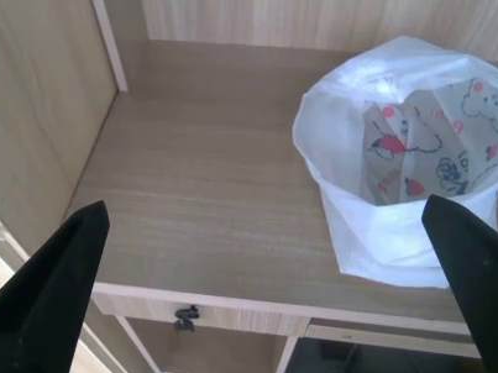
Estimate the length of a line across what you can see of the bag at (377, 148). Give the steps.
Actual span ≈ 25.5 cm
Endpoints: (299, 110), (495, 207)
Span in pixels = sqrt((495 - 299)^2 + (207 - 110)^2) = 219 px
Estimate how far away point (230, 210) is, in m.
0.51
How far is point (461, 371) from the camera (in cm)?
107.9
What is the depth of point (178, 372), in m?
0.98
